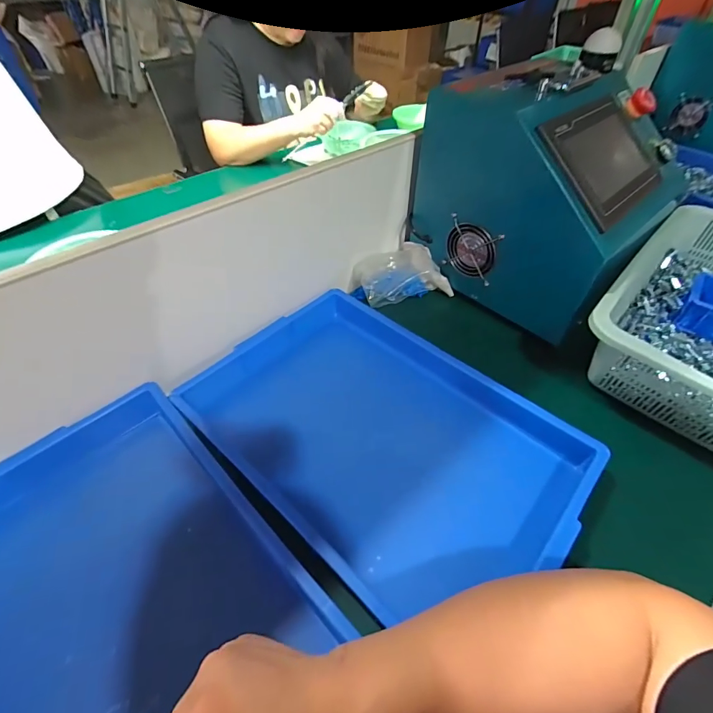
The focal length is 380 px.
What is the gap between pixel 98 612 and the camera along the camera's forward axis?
395 mm

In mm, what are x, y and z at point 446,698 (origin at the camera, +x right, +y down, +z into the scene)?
(56, 212, 238)

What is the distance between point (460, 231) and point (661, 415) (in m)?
0.360

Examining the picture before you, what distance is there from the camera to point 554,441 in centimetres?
44.3

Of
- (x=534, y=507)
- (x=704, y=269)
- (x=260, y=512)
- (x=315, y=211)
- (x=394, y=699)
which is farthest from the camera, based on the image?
(x=704, y=269)

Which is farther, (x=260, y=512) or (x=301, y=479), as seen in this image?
(x=301, y=479)

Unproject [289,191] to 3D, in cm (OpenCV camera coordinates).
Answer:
(-9.4, -23.2, 53.8)

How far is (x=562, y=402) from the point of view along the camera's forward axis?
20.04 inches

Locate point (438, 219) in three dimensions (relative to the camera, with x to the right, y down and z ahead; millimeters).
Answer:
(131, -218, 612)

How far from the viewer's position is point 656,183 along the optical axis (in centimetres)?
52.9

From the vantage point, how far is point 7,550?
15.62 inches

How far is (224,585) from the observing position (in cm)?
37.1

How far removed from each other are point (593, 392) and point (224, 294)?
0.526m

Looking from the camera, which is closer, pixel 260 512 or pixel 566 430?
pixel 260 512

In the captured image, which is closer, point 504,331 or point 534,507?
point 534,507

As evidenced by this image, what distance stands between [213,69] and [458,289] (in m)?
0.857

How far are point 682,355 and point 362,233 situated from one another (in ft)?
1.594

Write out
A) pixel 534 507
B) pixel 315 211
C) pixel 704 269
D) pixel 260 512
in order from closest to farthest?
1. pixel 260 512
2. pixel 534 507
3. pixel 315 211
4. pixel 704 269

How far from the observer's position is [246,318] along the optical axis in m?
0.576

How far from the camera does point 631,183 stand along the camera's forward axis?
0.495 meters

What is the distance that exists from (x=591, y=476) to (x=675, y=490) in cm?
13.7

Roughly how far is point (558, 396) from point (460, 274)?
0.241 metres

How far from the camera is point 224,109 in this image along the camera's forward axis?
100.7 cm
